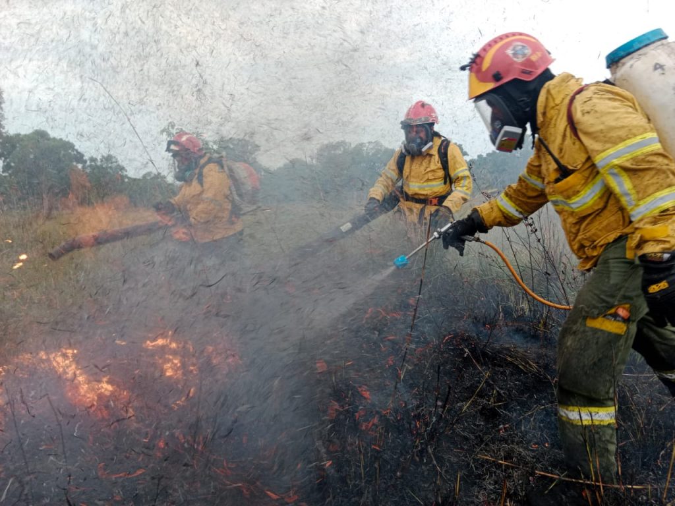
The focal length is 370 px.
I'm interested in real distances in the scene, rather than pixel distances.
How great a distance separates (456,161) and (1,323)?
559cm

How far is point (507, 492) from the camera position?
2078mm

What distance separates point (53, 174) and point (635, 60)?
804 cm

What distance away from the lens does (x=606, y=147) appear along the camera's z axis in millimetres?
1809

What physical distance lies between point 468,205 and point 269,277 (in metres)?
4.44

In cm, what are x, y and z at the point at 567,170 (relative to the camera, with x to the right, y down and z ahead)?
(128, -46, 209)

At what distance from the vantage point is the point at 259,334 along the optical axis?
12.0 feet

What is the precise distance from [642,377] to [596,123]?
2501 mm

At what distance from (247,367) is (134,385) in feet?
2.84

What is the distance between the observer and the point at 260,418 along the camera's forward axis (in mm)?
2695

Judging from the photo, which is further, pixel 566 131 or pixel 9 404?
pixel 9 404

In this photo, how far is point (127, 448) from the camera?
98.0 inches

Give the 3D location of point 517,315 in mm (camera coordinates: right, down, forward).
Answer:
(1886, 659, 3924)

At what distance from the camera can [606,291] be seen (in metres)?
1.99

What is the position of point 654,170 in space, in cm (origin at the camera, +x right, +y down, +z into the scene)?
(147, -38, 174)

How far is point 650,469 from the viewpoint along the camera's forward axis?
7.56ft

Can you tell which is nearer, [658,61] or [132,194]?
[658,61]

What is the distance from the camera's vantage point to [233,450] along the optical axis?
8.08 feet

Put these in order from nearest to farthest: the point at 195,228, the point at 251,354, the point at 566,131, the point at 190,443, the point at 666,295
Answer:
the point at 666,295 → the point at 566,131 → the point at 190,443 → the point at 251,354 → the point at 195,228

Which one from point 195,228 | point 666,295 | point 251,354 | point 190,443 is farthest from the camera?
point 195,228

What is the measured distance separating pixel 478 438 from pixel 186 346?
8.19 feet

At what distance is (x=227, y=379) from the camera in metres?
3.02
